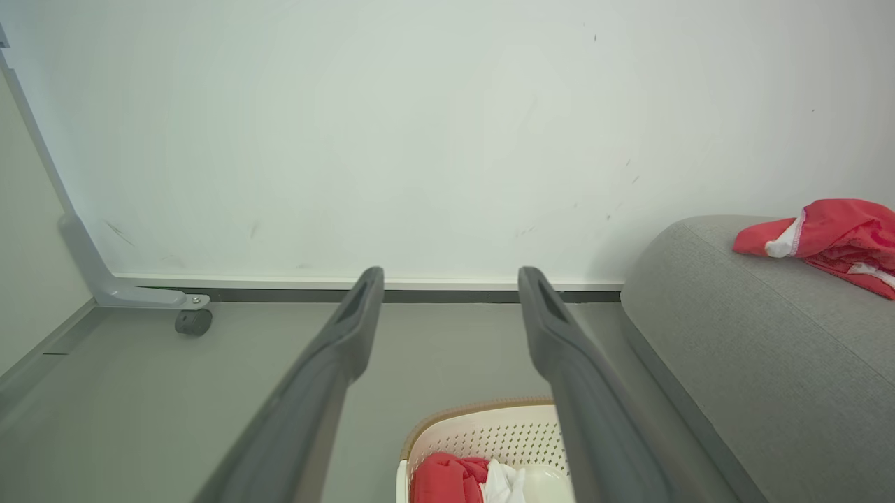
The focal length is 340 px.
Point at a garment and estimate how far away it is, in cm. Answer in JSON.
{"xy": [511, 480], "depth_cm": 47.6}
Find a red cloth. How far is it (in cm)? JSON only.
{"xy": [449, 476], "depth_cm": 41.8}
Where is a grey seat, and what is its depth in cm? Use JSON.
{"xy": [763, 337], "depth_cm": 46.2}
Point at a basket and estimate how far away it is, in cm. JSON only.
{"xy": [505, 430], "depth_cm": 49.6}
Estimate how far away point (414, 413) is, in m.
0.602
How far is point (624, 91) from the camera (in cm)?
62.0
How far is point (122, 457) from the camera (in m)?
0.472
